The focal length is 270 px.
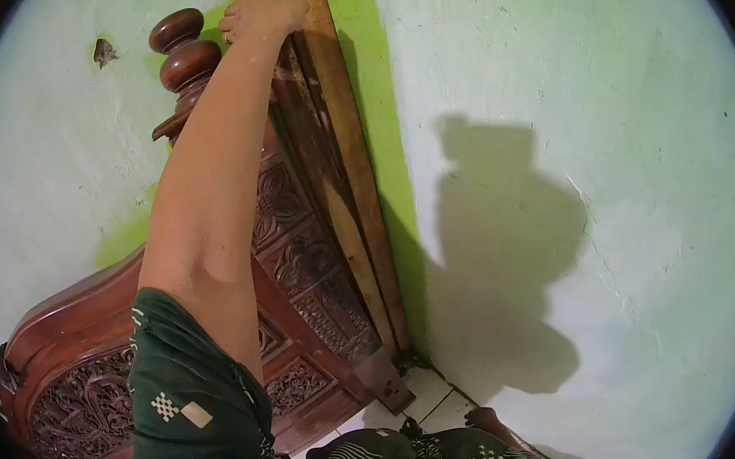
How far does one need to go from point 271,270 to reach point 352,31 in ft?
1.340

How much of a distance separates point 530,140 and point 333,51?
34.9 centimetres

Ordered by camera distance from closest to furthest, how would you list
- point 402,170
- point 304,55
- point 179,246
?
1. point 179,246
2. point 304,55
3. point 402,170

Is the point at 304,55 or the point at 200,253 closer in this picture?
the point at 200,253

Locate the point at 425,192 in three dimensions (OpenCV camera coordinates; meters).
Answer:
(0.105, -0.067, 0.474)

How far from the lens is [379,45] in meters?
0.329

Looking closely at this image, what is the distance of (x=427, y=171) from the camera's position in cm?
43.6

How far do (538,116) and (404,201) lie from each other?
34.8cm

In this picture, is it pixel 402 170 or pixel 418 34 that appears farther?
pixel 402 170

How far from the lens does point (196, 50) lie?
23.4 centimetres

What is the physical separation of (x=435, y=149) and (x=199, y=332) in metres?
0.381

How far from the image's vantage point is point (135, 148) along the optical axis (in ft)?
1.013

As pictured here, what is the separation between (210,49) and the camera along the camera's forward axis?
24.4cm

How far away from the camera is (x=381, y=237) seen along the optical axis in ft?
2.309

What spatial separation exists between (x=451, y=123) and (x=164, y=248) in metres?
0.354

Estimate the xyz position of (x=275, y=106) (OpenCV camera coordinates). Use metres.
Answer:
(-0.159, -0.213, 0.410)

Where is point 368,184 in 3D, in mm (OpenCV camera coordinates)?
(3, -99, 585)

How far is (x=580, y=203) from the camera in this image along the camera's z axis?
9.29 inches

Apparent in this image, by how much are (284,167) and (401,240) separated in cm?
39.7

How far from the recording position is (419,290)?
772 mm

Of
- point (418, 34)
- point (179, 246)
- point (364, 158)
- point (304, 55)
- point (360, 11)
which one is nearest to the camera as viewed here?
point (179, 246)

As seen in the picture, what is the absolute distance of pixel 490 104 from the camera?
10.50 inches
